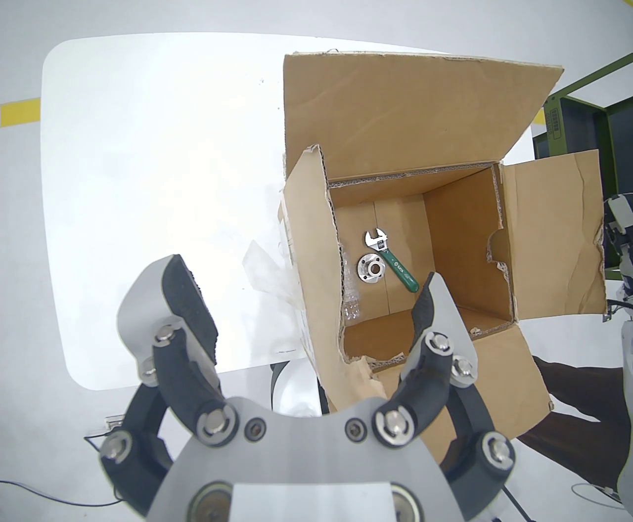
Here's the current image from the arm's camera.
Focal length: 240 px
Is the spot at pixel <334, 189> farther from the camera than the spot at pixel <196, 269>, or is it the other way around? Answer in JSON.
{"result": "spot at pixel <196, 269>"}
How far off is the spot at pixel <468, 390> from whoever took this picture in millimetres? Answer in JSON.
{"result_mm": 79}
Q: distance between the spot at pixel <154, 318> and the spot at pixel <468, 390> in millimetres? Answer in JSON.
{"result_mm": 113}
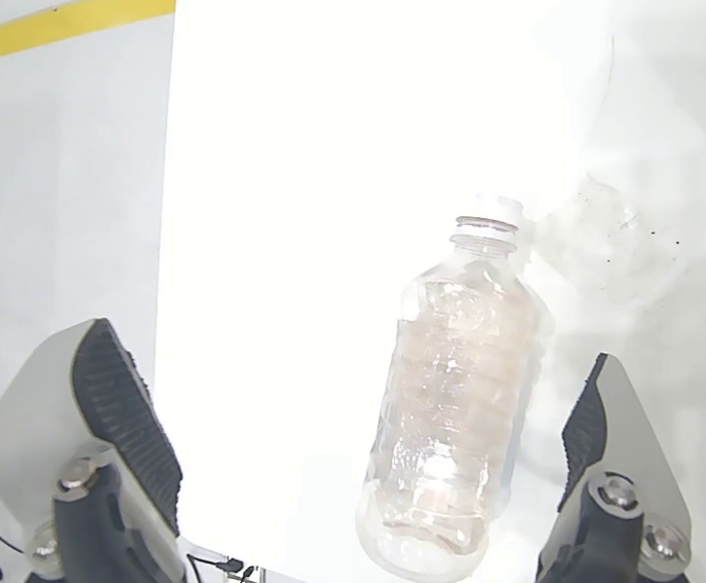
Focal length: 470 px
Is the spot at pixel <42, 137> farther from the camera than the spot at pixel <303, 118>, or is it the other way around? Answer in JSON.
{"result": "spot at pixel <42, 137>"}
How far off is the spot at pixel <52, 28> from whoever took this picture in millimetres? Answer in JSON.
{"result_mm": 1294}
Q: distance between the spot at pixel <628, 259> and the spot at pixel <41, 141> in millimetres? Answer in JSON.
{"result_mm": 1497}
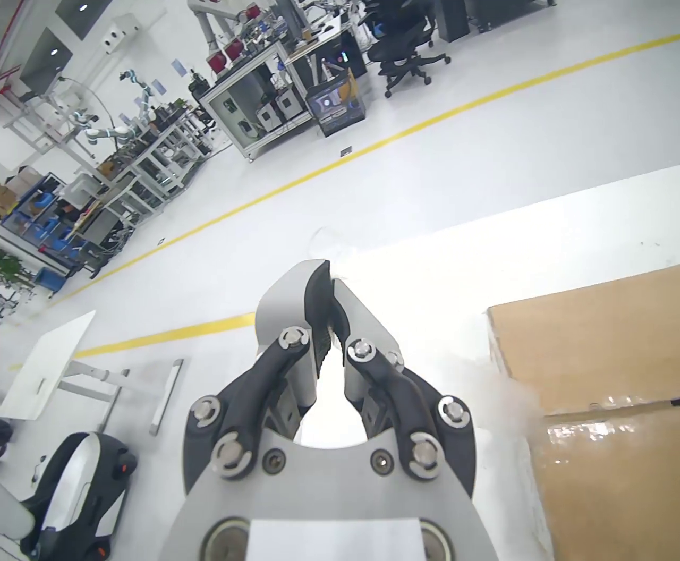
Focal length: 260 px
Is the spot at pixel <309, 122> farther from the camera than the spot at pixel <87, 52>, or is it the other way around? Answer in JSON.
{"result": "spot at pixel <87, 52>"}
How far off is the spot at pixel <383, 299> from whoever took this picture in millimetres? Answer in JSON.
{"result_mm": 557}
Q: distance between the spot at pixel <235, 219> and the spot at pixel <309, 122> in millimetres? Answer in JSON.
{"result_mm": 1625}
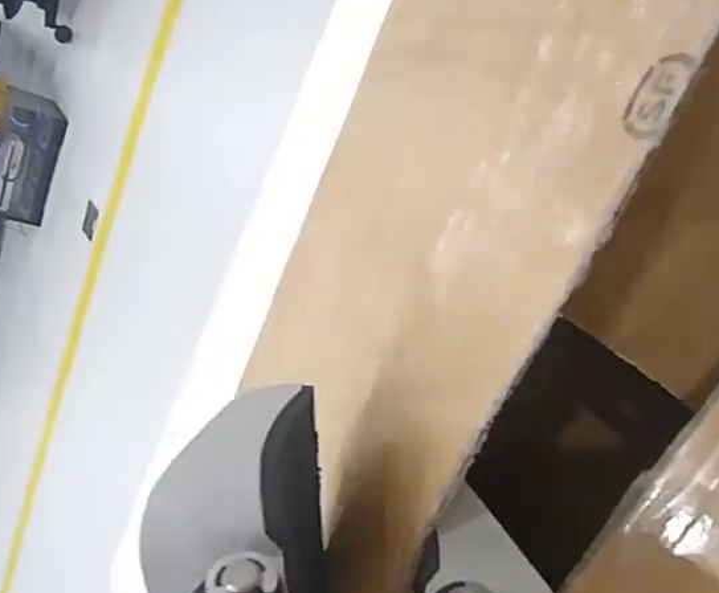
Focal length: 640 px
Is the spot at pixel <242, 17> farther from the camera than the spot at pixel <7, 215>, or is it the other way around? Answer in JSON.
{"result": "spot at pixel <7, 215>"}
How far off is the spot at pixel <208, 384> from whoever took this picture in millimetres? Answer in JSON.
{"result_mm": 526}
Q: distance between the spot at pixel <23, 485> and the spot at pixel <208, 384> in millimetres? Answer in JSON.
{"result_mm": 2607}
